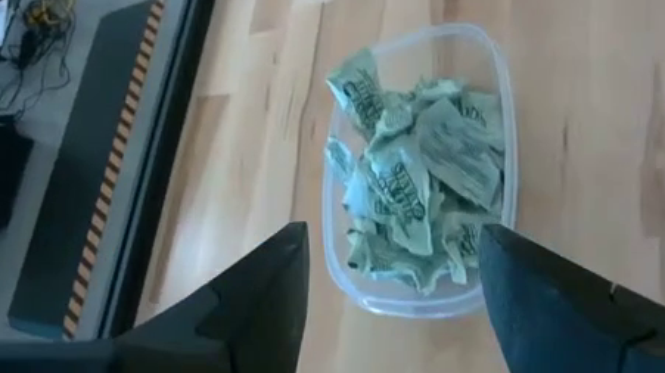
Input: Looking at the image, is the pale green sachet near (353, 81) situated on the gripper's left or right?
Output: Relative to my fingers, the pale green sachet near (353, 81) is on my left.
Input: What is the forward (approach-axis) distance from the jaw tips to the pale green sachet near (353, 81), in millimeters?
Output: The approach depth from the fingertips to the pale green sachet near (353, 81) is about 164 millimeters.
